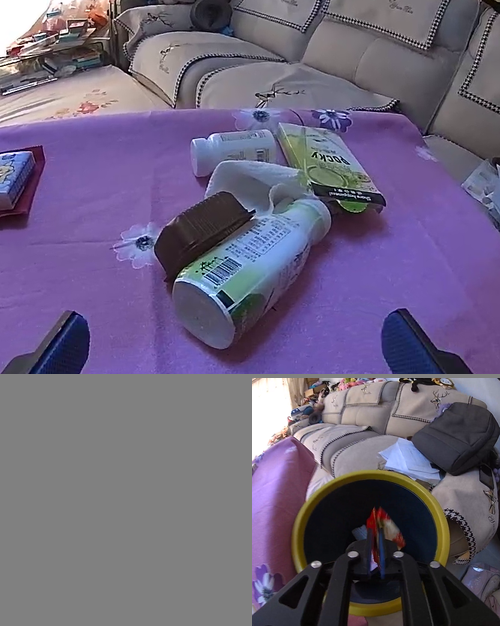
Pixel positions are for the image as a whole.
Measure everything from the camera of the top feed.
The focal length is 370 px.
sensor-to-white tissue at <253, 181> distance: 33 cm.
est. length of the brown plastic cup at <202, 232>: 7 cm.
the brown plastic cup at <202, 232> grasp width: 3 cm.
